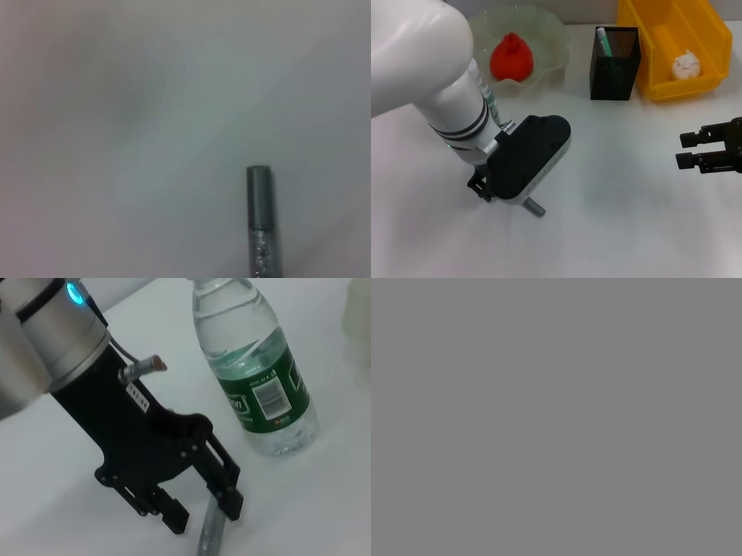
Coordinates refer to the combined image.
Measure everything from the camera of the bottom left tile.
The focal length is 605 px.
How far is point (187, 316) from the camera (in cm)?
77.8
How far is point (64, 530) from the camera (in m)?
0.528
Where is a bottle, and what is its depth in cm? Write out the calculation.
Location: (250, 351)
Edge pixels: (208, 363), (280, 327)
Size in the image = √((280 − 208)² + (363 − 327)²) = 80 px
True size ≈ 5.8 cm
Distance from the camera = focal length × true size ÷ size in the image = 605 × 5.8 ÷ 80 = 43.9 cm
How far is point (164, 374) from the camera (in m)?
0.679
